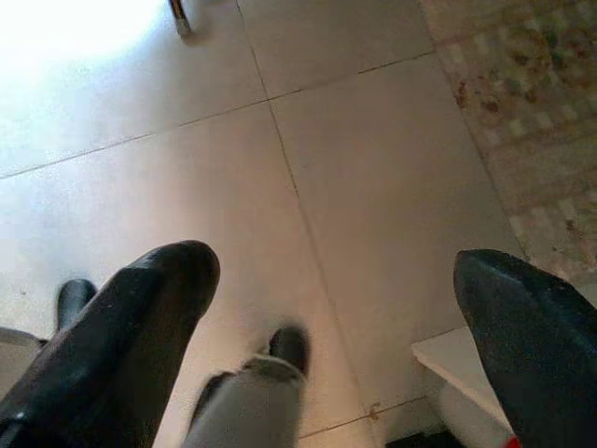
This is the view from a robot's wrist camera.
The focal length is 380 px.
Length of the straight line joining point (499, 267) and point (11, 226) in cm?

79.2 cm

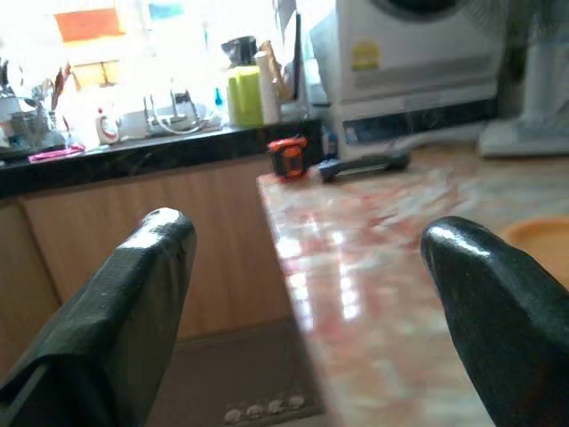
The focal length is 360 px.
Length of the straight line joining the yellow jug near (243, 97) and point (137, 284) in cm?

127.6 cm

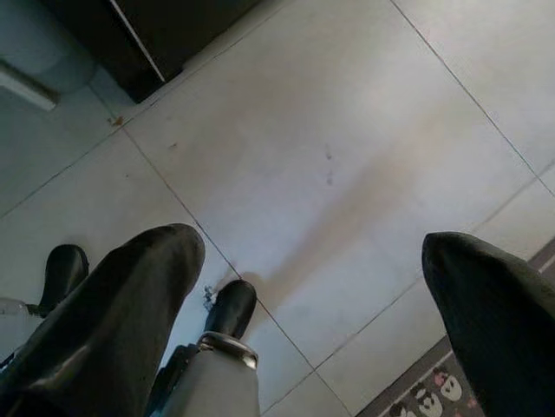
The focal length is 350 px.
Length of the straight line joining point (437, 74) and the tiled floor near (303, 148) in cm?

30.8 cm

